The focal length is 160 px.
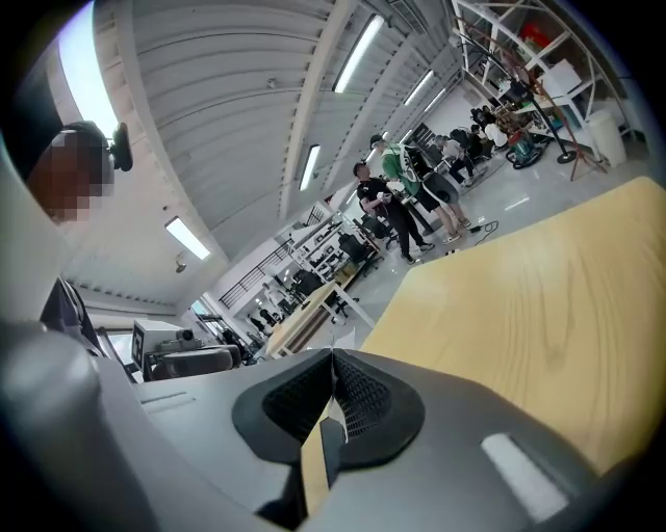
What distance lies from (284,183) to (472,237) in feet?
11.34

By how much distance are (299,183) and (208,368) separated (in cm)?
379.2

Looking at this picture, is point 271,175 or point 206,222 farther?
point 271,175

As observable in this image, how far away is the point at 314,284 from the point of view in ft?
8.78

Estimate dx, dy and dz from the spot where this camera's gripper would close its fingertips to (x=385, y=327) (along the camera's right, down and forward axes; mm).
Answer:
(134, 83, 249)

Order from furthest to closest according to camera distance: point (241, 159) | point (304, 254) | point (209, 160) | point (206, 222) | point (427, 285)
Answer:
point (304, 254)
point (206, 222)
point (241, 159)
point (209, 160)
point (427, 285)

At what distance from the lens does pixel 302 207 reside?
423.0cm

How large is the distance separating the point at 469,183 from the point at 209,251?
5.06m

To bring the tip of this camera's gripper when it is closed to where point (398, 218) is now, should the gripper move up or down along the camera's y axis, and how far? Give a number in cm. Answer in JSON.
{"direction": "up", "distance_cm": 81.4}

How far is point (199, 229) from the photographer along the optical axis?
190.3 centimetres

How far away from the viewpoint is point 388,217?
7.207 feet

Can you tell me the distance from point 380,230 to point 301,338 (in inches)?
135.58

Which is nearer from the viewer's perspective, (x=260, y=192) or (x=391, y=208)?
(x=391, y=208)

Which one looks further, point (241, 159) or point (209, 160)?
point (241, 159)

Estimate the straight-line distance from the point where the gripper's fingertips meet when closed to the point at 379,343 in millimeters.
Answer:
270

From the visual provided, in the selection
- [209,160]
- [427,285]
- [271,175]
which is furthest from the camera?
[271,175]

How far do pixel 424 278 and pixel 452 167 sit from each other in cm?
381.1

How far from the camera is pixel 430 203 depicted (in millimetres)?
1675

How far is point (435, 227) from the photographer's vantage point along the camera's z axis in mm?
2456

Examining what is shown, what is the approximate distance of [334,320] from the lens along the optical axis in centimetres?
299.5

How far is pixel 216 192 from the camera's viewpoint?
1921 millimetres

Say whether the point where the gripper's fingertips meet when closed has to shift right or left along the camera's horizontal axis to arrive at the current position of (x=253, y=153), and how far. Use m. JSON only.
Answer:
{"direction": "left", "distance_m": 1.158}

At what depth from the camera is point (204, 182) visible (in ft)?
5.25

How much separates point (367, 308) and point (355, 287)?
1.37 meters

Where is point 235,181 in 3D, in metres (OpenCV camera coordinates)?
(-1.514, -1.409, 2.058)

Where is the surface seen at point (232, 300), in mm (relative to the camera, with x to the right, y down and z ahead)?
(-3102, 929, 4408)

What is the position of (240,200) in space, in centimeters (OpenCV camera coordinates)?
(-165.1, -128.5, 248.6)
